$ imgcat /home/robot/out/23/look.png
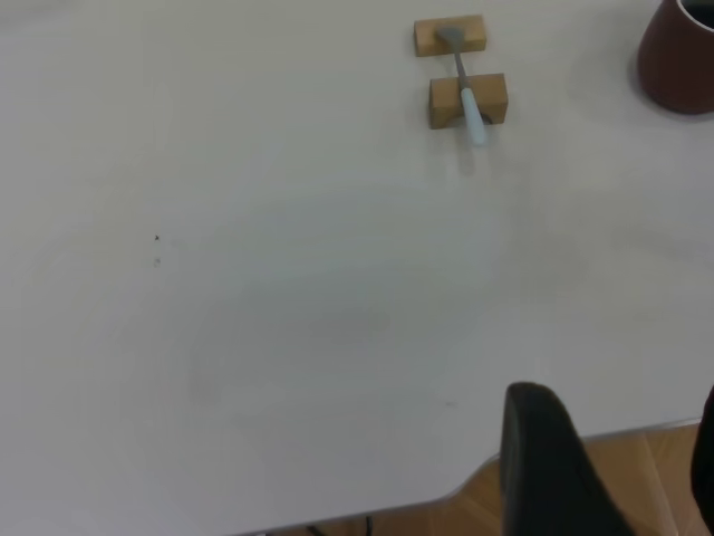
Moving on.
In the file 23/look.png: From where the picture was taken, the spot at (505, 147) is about 56.1 centimeters away.
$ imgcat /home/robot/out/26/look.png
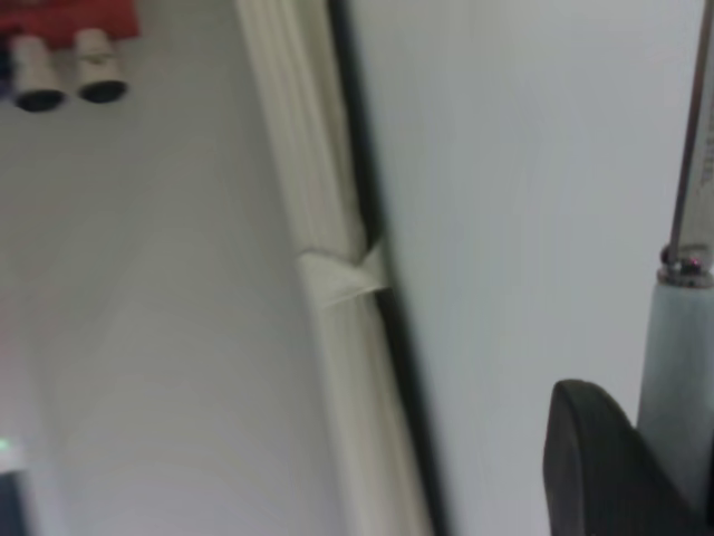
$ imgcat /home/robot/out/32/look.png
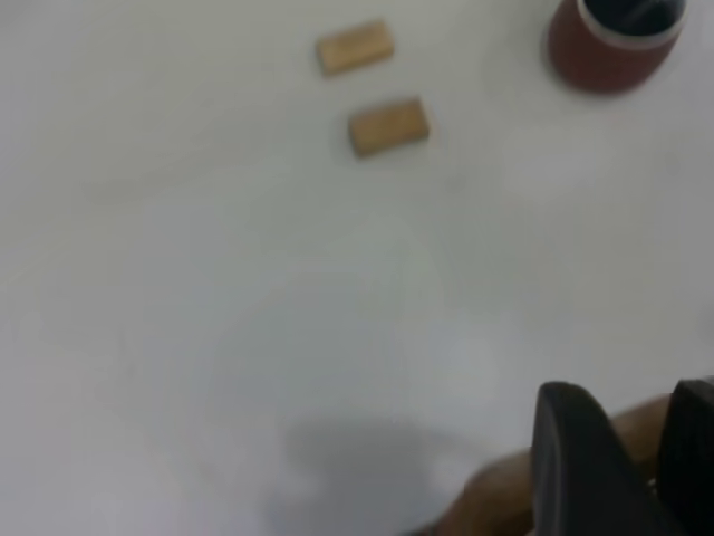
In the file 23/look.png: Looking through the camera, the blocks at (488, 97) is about 54.8 centimeters away.
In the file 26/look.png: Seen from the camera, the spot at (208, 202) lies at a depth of 137.5 centimeters.
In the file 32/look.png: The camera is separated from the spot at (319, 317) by 54.7 centimeters.
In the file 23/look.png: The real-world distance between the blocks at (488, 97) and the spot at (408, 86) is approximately 7.9 centimeters.
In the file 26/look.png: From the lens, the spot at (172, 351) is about 135.8 centimeters away.
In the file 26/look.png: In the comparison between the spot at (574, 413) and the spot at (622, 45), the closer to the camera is the spot at (574, 413).
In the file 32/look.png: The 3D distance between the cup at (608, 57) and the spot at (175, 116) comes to 34.9 centimeters.
